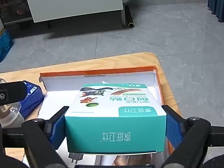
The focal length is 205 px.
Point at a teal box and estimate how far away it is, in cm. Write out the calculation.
Position in the image: (115, 117)
Opposite edges: (64, 118), (166, 119)
Size in the image = √((166 − 64)² + (119 − 118)²) = 102 px
Physical size ≈ 6.3 cm
Distance = focal length × physical size / size in the image = 205 × 6.3 / 102 = 12.7 cm
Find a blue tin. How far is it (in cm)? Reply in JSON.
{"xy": [33, 96], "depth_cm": 37.8}
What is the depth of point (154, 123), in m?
0.121
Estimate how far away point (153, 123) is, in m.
0.121
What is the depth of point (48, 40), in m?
1.448
